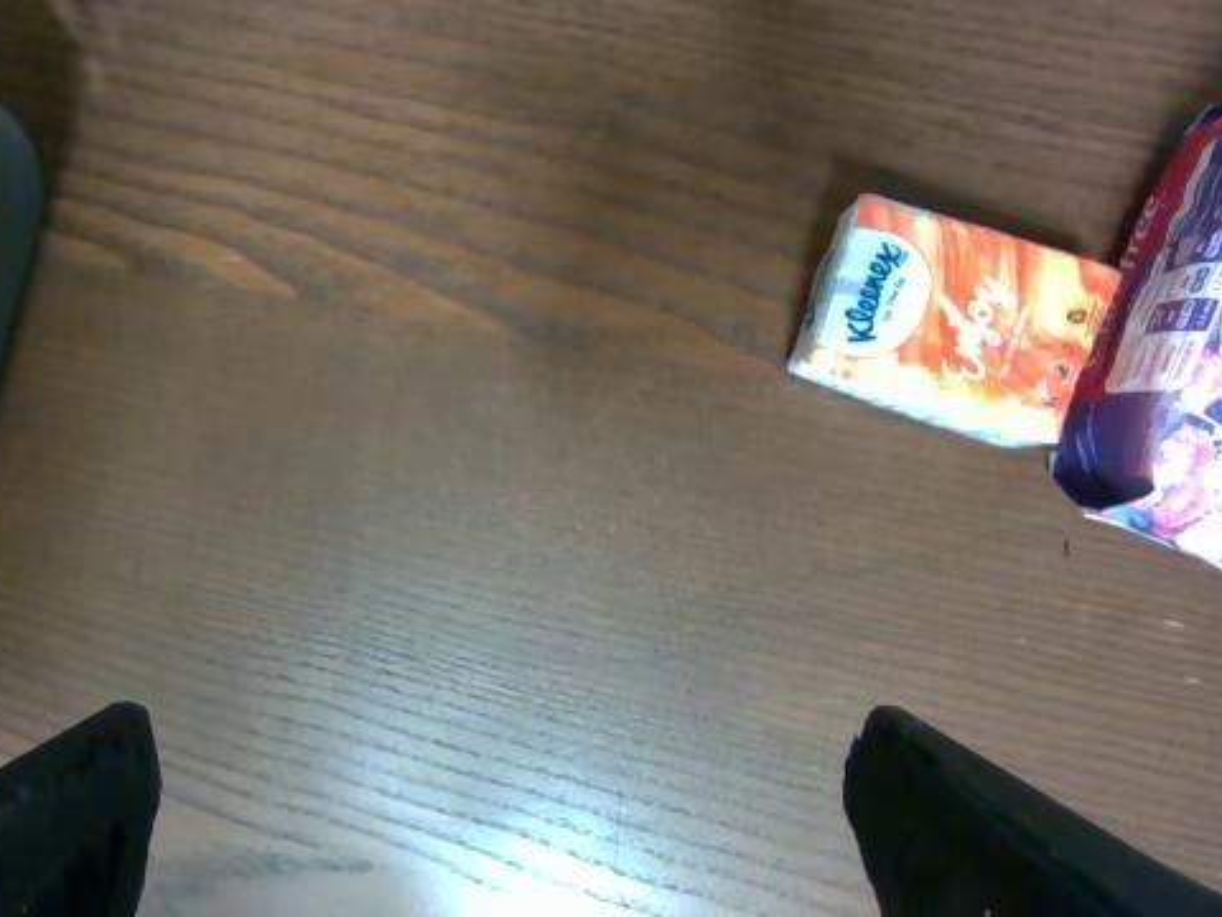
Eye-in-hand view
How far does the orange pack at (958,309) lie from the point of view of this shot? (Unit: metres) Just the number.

0.229

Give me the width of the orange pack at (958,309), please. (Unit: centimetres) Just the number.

7.5

